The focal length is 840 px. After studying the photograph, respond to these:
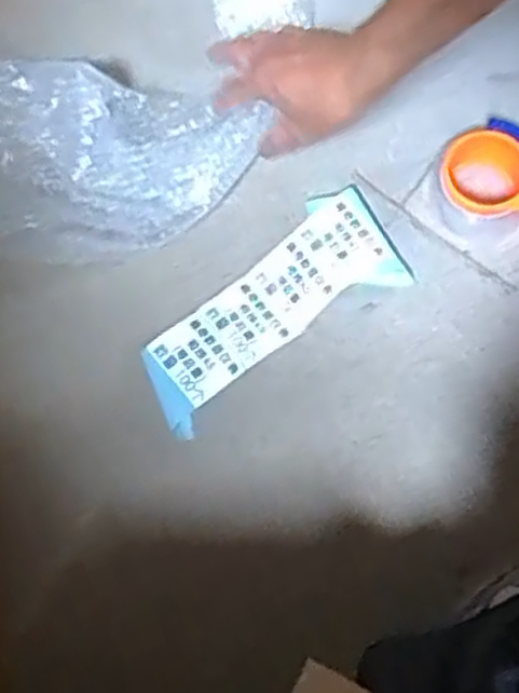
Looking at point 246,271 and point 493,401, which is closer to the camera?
point 493,401

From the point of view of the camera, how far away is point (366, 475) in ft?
2.500

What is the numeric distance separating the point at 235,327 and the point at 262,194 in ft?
0.472

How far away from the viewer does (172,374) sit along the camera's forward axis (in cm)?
78.7

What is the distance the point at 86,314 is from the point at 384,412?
31.3cm

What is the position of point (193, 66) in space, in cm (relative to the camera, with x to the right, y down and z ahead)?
(-7.1, -30.2, 91.8)

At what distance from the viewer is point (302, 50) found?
62.4cm

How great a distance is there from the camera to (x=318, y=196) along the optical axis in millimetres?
833

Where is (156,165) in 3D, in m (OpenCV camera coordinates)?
(-0.098, -0.173, 0.811)

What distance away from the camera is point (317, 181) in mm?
855

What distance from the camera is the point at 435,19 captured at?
0.538 meters

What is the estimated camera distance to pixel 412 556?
816 mm

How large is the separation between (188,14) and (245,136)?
0.208 meters

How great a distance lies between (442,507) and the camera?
74.9 centimetres

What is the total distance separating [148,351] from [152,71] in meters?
0.326

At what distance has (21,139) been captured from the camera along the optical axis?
2.622ft

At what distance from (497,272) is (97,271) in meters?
0.397

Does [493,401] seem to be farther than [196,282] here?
No

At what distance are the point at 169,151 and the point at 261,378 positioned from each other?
0.235 meters

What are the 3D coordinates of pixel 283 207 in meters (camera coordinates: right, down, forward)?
(0.025, -0.140, 0.854)
